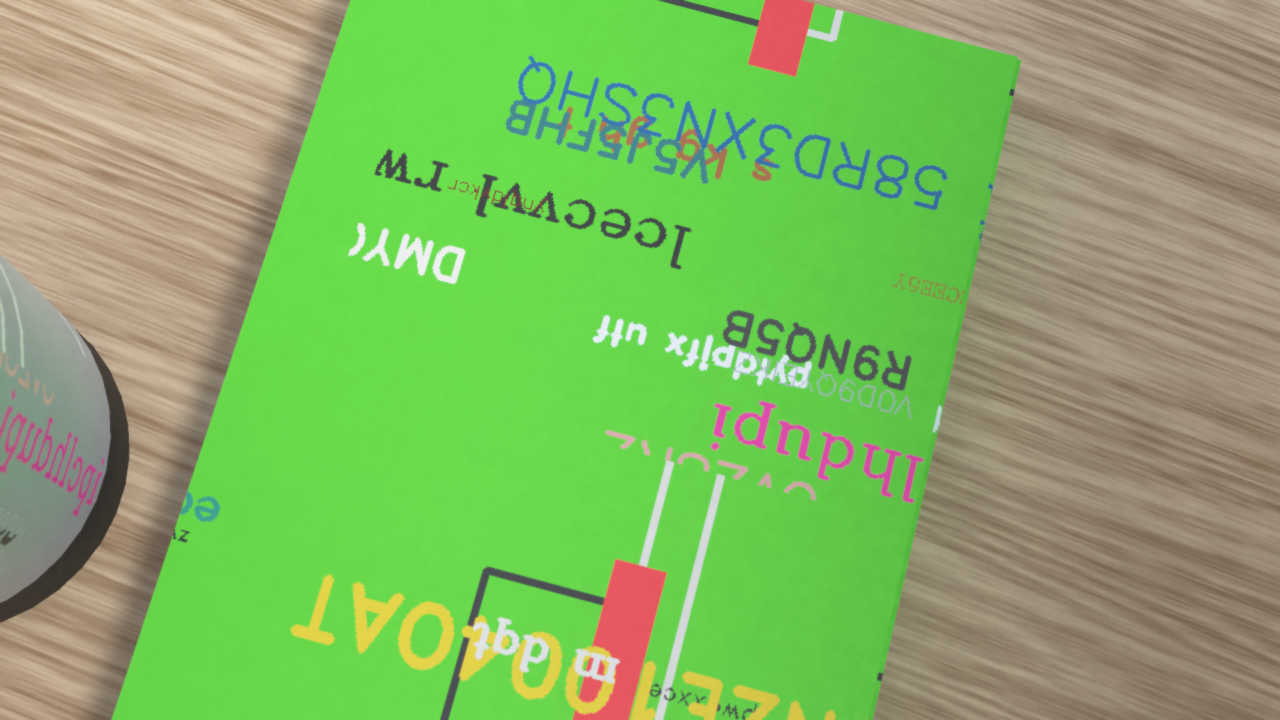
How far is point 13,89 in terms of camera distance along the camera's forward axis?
34.3cm

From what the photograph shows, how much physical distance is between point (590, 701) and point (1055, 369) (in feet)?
0.364

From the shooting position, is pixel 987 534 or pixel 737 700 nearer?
pixel 737 700

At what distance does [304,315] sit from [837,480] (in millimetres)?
99

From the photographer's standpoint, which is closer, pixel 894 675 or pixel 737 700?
pixel 737 700

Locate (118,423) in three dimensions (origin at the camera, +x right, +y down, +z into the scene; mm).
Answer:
(-94, 11, 321)

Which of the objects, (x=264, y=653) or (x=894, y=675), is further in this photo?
(x=894, y=675)

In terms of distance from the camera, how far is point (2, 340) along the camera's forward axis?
252 millimetres

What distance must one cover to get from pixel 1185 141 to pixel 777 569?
0.124 metres

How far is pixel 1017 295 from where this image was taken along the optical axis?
1.124 ft

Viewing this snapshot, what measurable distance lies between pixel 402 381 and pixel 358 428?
0.037ft

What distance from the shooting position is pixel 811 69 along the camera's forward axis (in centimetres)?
33.1

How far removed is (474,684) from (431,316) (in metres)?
0.065

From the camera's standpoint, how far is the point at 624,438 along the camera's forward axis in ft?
1.025

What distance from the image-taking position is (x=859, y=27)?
0.333 metres

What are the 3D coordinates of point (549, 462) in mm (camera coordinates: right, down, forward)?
(-16, 18, 311)

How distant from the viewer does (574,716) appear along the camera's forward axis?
0.301 meters

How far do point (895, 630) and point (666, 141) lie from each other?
99 millimetres

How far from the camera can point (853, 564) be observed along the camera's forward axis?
1.014 feet

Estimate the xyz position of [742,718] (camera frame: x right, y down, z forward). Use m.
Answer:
(0.017, 0.061, 0.302)

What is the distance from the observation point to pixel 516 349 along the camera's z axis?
0.315 m
